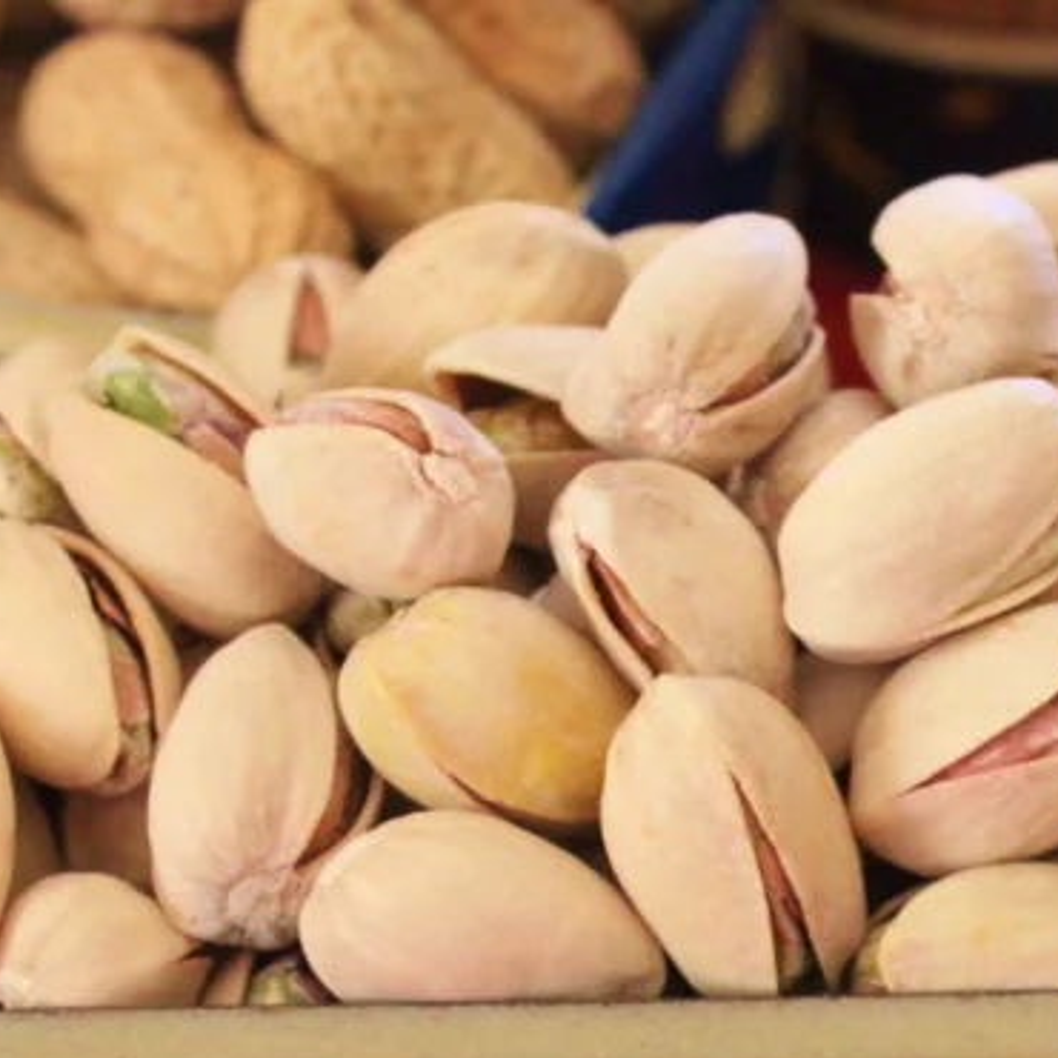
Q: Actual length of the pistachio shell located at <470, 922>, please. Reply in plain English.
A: The longest side of the pistachio shell located at <470, 922> is approximately 2.1 cm.
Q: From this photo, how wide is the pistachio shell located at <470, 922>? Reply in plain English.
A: Measured across, the pistachio shell located at <470, 922> comes to 1.1 cm.
